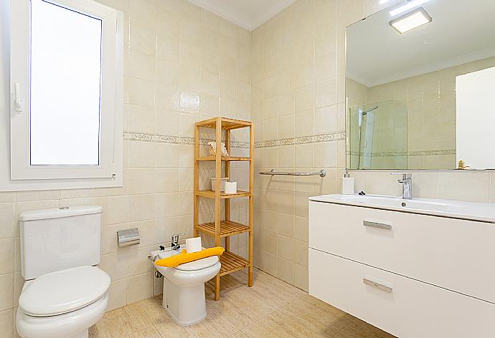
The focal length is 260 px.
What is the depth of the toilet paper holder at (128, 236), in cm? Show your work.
Opposite edges: (117, 238), (139, 235)
Real size ≈ 16.9 cm
Size in pixels = √((139 − 117)² + (238 − 235)²) = 22 px
Depth = focal length × real size ÷ size in pixels = 260 × 16.9 ÷ 22 = 199.7 cm
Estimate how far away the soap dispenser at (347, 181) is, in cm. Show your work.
Opposite edges: (347, 168), (347, 194)
Real size ≈ 18.1 cm
Size in pixels = 194 − 168 = 26 px
Depth = focal length × real size ÷ size in pixels = 260 × 18.1 ÷ 26 = 181.0 cm
